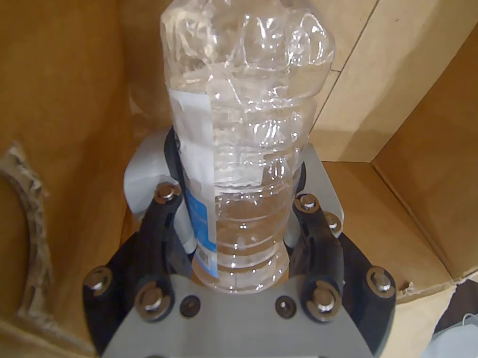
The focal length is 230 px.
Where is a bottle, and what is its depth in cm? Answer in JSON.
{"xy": [249, 48], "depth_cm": 6.6}
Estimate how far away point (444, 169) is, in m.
0.220
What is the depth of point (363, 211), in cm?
23.8
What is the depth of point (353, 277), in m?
0.070
